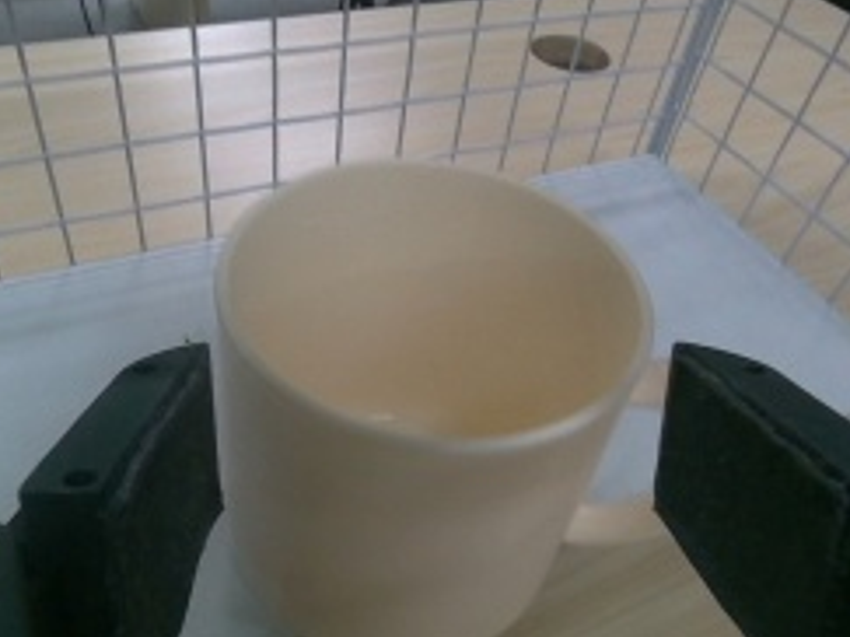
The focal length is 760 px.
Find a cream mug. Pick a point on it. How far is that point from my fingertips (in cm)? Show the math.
Where the fingertips would meet: pixel (428, 400), depth ≈ 11.4 cm
Cream mug: pixel (431, 341), depth ≈ 20.0 cm
Forward = object depth − fingertip depth = 20.0 − 11.4 = 8.6 cm
Right of the fingertips ≈ 0.8 cm
Down from the fingertips ≈ -1.0 cm
Total distance = √(forward² + right² + down²) = √(8.6² + 0.8² + (-1.0)²) = 8.7 cm
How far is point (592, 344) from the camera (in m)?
0.167
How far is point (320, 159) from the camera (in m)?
0.354
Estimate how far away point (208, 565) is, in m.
0.199
